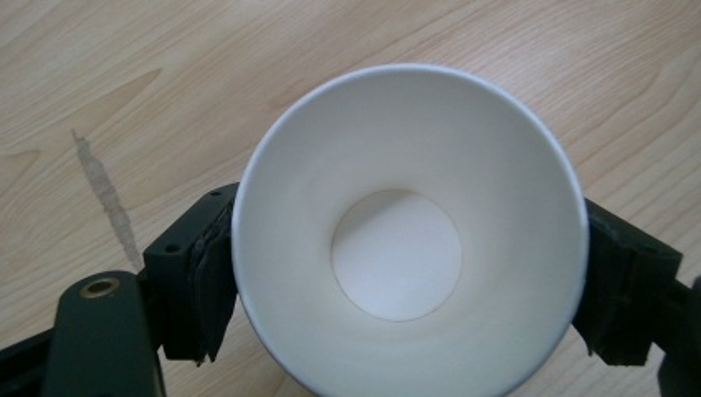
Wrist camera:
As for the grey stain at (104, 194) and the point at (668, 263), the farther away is the grey stain at (104, 194).
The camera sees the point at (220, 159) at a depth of 17 cm.
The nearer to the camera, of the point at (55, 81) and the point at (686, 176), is the point at (686, 176).
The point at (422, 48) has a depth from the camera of 17 cm.
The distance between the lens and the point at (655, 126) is 15 cm.
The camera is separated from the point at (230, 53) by 18 cm.
